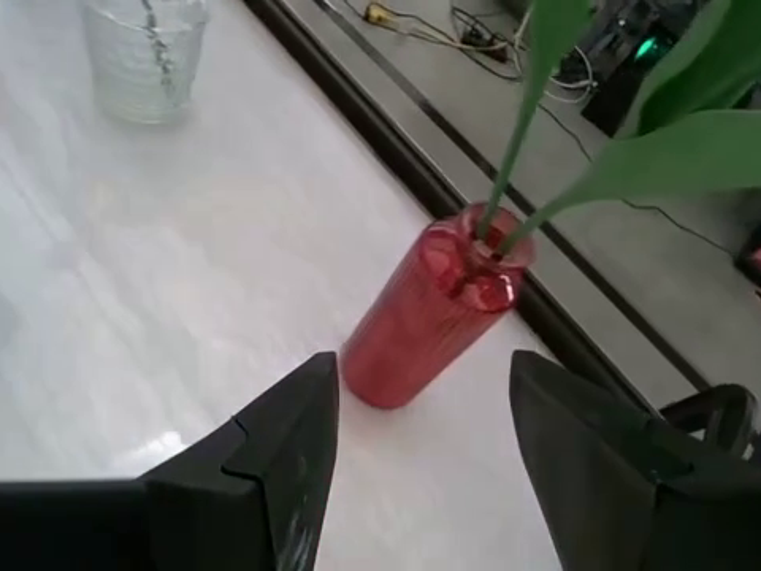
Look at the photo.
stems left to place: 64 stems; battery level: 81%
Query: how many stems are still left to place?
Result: there are 64 stems left to place.
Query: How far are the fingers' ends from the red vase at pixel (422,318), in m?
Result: About 0.113 metres.
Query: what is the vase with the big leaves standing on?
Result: a whitish tabletop
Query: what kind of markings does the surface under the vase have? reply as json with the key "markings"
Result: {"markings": "faint, cloudy grey streaks"}
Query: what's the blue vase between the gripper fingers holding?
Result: the vase is red, and it holds green leaves
